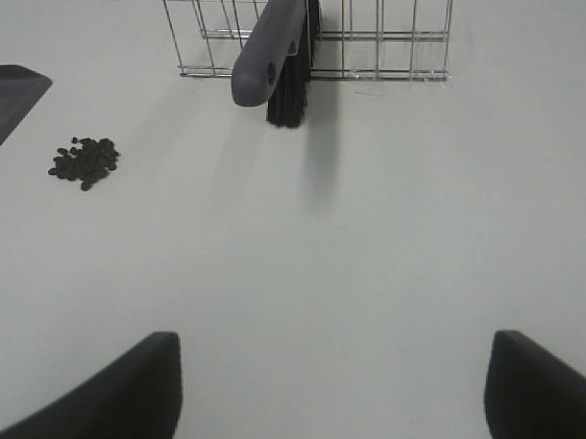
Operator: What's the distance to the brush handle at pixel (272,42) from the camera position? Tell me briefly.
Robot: 35.0 centimeters or so.
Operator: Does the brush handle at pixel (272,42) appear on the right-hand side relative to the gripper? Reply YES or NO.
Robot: NO
